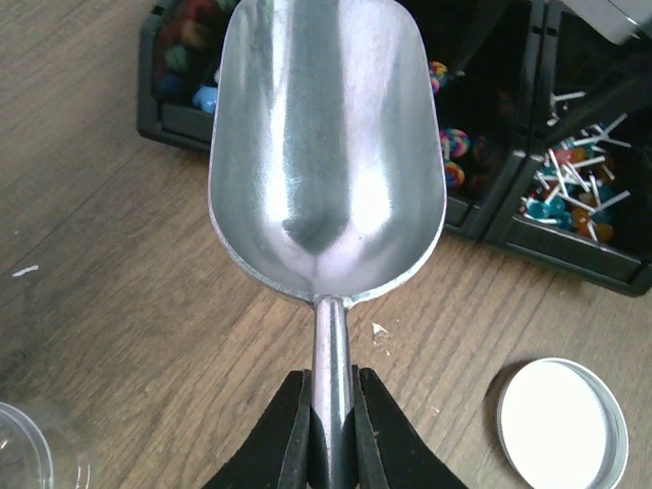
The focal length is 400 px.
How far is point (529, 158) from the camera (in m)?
0.24
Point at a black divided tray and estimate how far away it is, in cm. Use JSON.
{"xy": [618, 265], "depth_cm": 26.5}
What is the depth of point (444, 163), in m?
0.30
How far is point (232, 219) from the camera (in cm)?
9.6
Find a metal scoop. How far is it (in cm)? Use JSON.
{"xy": [327, 188], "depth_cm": 11.0}
